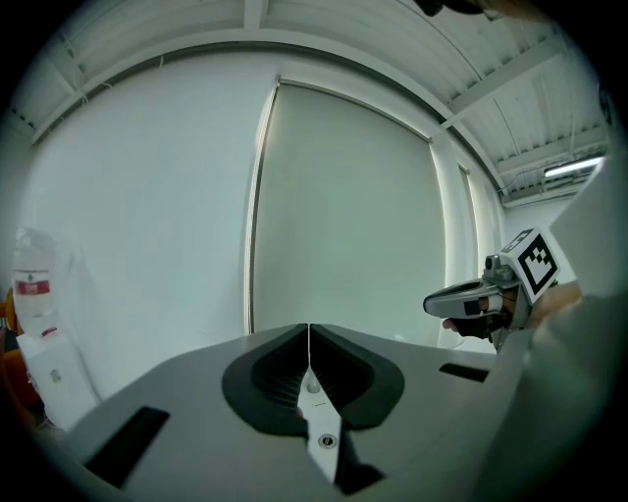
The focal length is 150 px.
Along the viewing direction, how far away is point (346,144)? A rough figure will do. Reply in plain English.
Around 0.80 m.
Say whether point (341,115) sits closer to the lens than point (279,168) does. Write 1 for yes and 0 for no.
0
Is the separation between point (261,120) and the camera under 0.3 m? Write 1 for yes and 0 for no.
0
How far does the camera sit from point (261,138)? A rough figure will do. Reply in plain English.
Its depth is about 0.58 m.
Camera-to-point (321,293) range? A rough figure will do. Reply in plain English.
Maybe 0.70 m.
